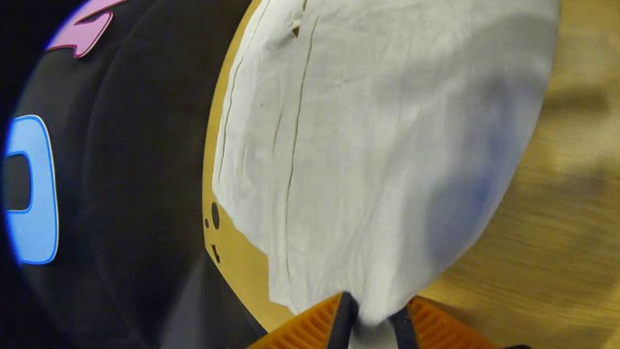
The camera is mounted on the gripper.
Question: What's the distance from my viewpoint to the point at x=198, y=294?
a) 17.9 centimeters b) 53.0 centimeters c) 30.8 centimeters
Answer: b

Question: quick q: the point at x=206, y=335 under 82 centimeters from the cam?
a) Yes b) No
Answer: a

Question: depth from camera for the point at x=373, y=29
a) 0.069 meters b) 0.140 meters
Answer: b

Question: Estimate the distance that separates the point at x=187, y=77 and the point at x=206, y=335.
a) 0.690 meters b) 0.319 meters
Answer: a

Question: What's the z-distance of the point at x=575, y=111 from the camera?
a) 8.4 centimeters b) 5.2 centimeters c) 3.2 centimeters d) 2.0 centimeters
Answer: b

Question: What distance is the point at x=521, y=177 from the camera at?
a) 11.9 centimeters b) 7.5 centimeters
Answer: b

